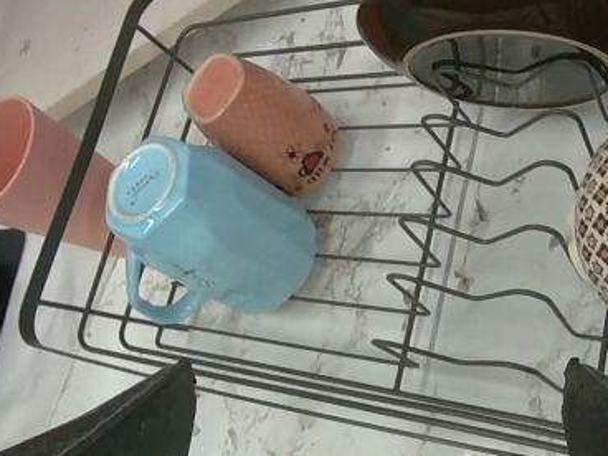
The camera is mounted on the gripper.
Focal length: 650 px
Q: Compared with the light-blue mug @ 195,218, is the dark plate @ 496,28 further right or left in the photo?
A: Right
Q: With respect to the dark plate @ 496,28, is the pink mug @ 250,111 on the right or the left as seen in the photo?
A: Left
Q: In screen terms, is the light-blue mug @ 195,218 up or down from the pink mug @ 250,111?
A: Down
Q: Compared to the dark plate @ 496,28, is the light-blue mug @ 195,218 down or up on screen?
A: Down
